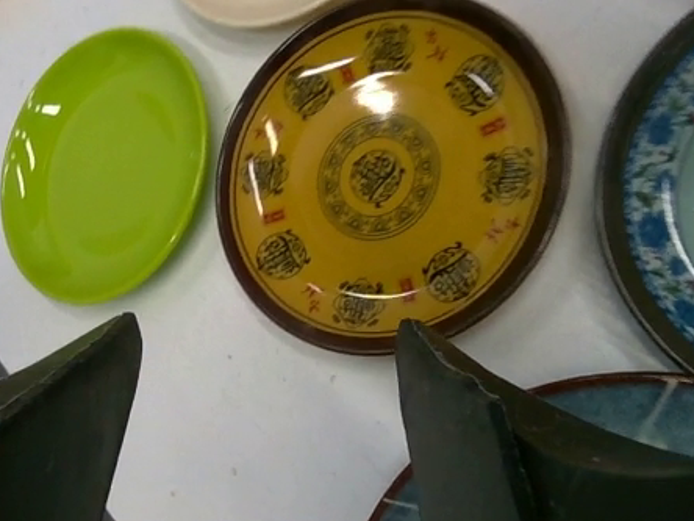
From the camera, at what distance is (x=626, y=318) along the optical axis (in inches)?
8.73

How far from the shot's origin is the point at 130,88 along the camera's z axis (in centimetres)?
32.9

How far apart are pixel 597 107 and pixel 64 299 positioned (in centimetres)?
26.7

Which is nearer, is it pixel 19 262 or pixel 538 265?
pixel 538 265

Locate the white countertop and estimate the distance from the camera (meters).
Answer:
[263, 476], 0.270 meters

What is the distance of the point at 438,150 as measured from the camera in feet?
0.83

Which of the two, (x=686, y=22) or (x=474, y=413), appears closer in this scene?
(x=474, y=413)

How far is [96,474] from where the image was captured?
112 mm

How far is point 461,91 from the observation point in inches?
9.99

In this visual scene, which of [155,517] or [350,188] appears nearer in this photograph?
[350,188]

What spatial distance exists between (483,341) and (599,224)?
0.06 m

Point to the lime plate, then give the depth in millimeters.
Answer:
(107, 163), 331 millimeters

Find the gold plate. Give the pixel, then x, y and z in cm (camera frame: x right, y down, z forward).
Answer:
(394, 163), at (2.0, -4.1, 26.1)

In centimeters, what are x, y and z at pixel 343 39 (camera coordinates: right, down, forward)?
(-0.2, -9.8, 27.3)

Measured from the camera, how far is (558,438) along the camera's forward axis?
8.0cm

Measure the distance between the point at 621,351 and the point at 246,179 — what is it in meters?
0.17

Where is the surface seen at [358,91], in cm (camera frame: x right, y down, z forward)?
(0.5, -7.5, 27.3)

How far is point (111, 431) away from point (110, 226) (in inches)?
8.84

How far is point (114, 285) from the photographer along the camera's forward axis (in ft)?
1.01

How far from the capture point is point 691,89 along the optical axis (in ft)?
0.71
